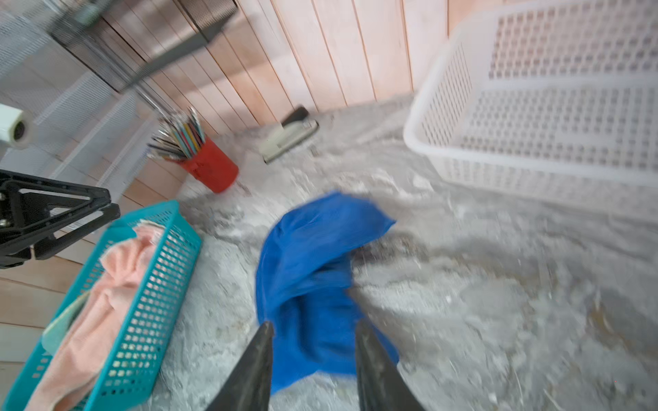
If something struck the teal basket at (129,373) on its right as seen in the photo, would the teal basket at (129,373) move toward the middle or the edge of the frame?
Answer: the edge
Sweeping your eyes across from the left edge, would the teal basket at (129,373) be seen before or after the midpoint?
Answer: before
